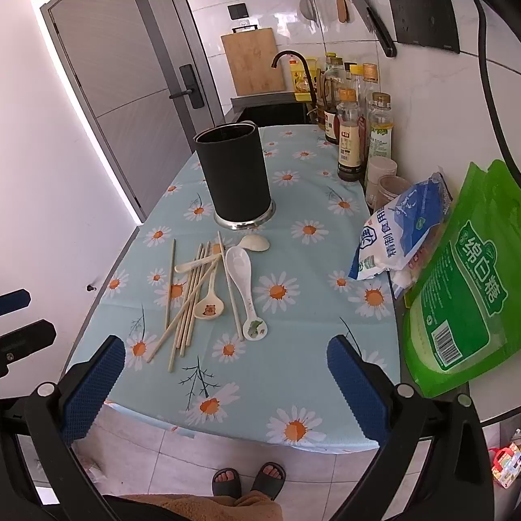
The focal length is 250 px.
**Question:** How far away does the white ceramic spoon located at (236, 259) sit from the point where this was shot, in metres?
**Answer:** Around 0.369 m.

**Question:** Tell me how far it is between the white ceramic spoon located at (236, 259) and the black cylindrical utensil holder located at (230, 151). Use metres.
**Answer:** Straight line: 0.162 m.

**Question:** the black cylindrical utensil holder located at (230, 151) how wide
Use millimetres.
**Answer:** Close to 100 mm.

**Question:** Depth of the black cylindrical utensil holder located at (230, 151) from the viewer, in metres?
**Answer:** Somewhere near 0.339 m.

